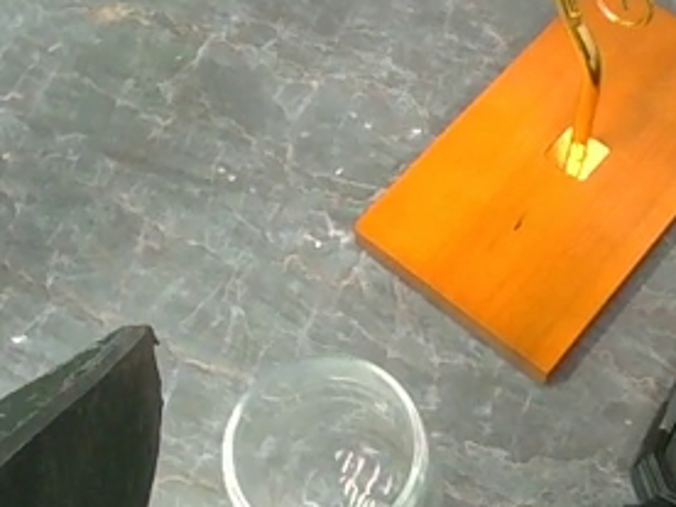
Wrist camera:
> which one closer to camera, the spot at x=562, y=503 or the spot at x=74, y=388?
The spot at x=74, y=388.
> What is the depth value of the spot at x=157, y=60?
601 mm.
> Depth reading at the spot at x=635, y=91?
545 mm.
> Compute the depth of the spot at x=135, y=143 in camera coordinates.
577 mm.
